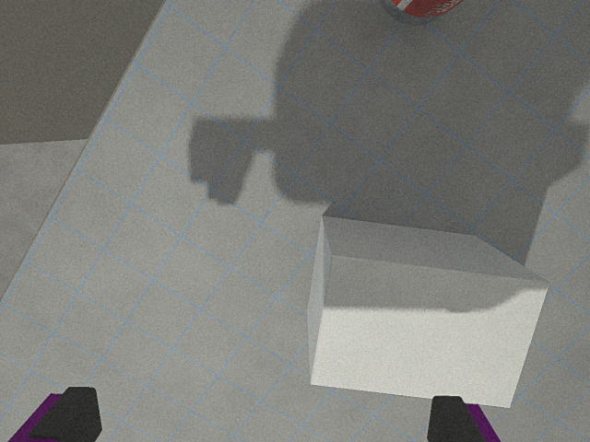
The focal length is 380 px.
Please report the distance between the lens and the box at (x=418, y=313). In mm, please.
About 163 millimetres.
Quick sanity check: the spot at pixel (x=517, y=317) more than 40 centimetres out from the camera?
No.
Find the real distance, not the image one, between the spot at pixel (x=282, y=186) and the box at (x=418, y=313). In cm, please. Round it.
About 10 centimetres.
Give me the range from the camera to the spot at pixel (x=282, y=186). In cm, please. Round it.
About 22 centimetres.
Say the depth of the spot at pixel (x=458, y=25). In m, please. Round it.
About 0.20 metres.
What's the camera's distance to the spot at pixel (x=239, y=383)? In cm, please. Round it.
About 26 centimetres.
